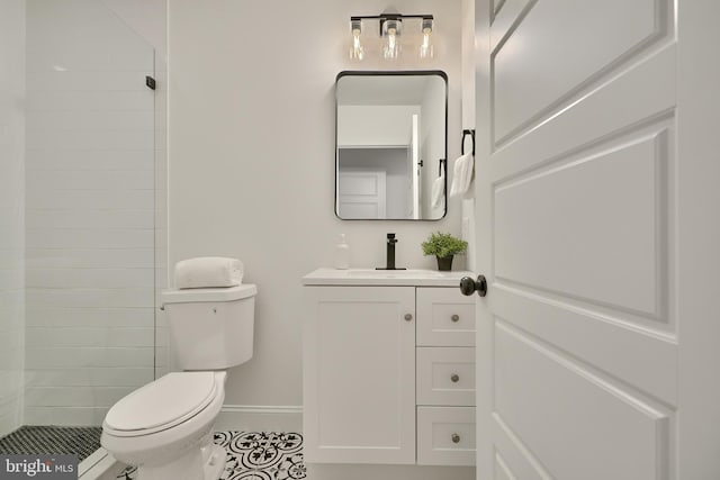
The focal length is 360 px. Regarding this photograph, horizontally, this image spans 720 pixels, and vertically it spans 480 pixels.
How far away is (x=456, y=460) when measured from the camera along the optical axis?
1.43m

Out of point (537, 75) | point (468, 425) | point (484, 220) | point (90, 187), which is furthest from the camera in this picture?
point (90, 187)

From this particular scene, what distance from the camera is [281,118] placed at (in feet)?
6.50

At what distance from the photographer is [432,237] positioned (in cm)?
185

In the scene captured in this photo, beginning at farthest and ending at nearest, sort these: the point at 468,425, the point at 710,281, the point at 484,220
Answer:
the point at 468,425
the point at 484,220
the point at 710,281

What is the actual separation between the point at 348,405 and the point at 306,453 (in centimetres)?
26

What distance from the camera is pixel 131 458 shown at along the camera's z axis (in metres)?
1.17

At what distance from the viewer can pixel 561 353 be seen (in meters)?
0.63

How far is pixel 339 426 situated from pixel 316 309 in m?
0.48

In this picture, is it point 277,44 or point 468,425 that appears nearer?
point 468,425

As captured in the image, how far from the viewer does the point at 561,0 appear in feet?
2.02

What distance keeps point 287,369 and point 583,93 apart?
1837 mm

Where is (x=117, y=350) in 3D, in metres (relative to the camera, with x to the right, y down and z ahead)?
(-1.19, 0.54, 1.77)

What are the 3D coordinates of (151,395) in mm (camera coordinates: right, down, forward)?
(-790, 587, 1370)

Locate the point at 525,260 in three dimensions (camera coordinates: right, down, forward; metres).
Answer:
(0.35, 0.04, 0.76)

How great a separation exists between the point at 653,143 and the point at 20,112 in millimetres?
2141

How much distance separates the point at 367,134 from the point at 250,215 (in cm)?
78

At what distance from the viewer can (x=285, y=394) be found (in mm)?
1961

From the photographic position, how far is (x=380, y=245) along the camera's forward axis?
1984 millimetres

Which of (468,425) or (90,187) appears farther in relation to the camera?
(90,187)

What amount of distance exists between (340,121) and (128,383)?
1715 mm

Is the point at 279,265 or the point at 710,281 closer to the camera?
the point at 710,281

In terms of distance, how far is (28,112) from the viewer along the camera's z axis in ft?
5.11
